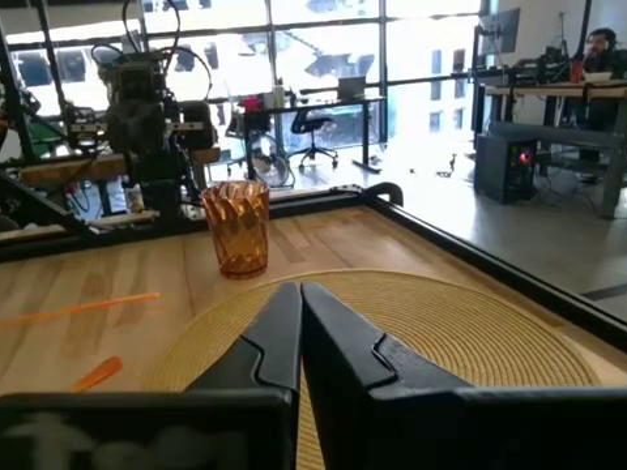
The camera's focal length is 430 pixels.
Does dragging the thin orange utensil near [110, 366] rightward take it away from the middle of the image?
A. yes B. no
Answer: B
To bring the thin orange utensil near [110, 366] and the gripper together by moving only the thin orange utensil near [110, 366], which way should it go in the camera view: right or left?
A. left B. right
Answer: B
